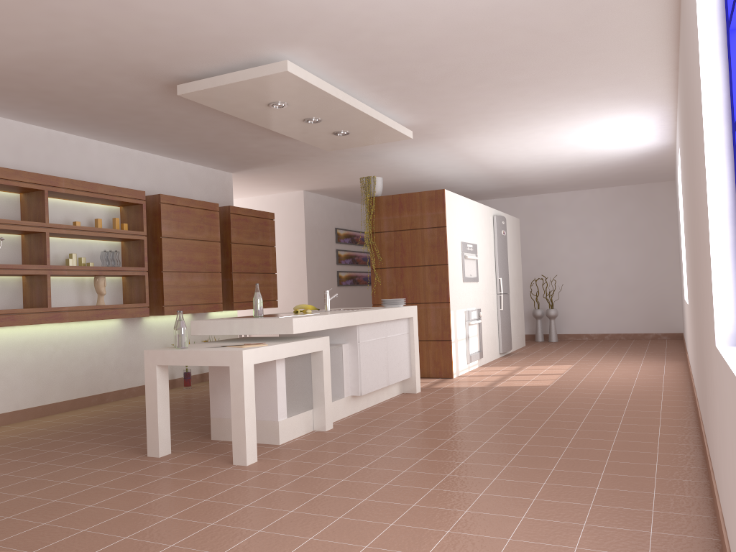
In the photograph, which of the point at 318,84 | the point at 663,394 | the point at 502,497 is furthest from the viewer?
the point at 663,394

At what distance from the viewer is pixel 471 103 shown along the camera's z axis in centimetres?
539

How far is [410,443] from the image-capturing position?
3.92 metres

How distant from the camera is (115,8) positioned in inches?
133

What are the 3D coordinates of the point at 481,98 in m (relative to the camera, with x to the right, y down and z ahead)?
(0.94, -1.46, 5.24)

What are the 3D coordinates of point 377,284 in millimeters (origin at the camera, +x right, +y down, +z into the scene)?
(108, 92, 7065)

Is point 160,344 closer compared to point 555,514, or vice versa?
point 555,514

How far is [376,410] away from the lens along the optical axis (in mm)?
5056

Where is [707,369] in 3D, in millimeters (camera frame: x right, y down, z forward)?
(1494, 409, 2804)

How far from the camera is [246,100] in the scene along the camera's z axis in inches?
181

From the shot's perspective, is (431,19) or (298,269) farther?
(298,269)

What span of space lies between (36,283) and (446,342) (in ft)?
12.8

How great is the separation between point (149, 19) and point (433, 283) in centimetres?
406

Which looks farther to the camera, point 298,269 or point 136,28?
point 298,269

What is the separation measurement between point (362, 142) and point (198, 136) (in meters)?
1.57

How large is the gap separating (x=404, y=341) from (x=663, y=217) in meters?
6.38

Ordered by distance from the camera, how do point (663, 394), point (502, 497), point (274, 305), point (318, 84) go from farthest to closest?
point (274, 305) > point (663, 394) > point (318, 84) > point (502, 497)

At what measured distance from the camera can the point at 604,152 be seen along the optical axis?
300 inches

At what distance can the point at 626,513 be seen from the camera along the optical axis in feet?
8.48

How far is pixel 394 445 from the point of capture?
388cm

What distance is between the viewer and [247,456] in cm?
357

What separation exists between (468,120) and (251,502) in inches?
164

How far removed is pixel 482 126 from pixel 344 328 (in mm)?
2566
